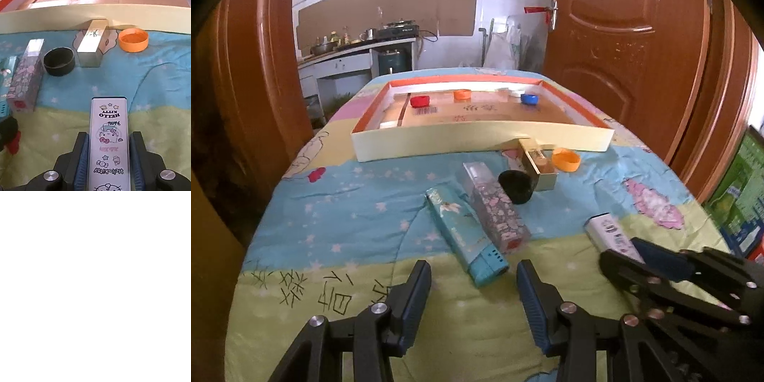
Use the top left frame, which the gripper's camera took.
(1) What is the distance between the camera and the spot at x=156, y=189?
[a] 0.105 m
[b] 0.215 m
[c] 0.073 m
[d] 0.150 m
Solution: c
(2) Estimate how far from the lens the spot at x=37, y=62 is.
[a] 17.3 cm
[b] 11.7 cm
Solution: a
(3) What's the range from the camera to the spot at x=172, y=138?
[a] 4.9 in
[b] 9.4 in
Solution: a
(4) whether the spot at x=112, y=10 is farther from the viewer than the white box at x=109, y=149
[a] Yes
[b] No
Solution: a
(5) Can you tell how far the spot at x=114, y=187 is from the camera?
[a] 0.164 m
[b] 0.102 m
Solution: b
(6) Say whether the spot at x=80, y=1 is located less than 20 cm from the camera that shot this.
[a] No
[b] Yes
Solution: a
